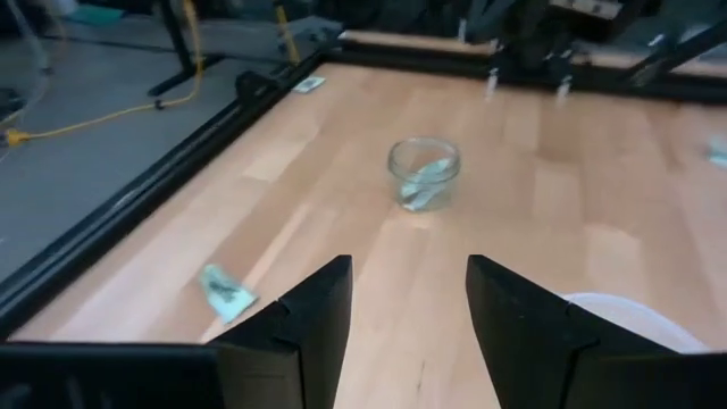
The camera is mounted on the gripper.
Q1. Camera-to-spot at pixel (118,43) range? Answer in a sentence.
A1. The spot at pixel (118,43) lies at roughly 11.6 feet from the camera.

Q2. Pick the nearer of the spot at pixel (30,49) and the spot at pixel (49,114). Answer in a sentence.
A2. Weighing the spot at pixel (30,49) against the spot at pixel (49,114) for camera distance, the nearer is the spot at pixel (49,114).

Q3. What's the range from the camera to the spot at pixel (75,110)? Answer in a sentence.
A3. The estimated depth of the spot at pixel (75,110) from the camera is 8.3 feet.

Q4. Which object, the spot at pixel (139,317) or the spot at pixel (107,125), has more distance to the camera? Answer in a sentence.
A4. From the camera's viewpoint, the farther of the spot at pixel (139,317) and the spot at pixel (107,125) is the spot at pixel (107,125).

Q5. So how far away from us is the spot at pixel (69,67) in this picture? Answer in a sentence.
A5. Looking through the camera, the spot at pixel (69,67) is about 10.3 feet away.

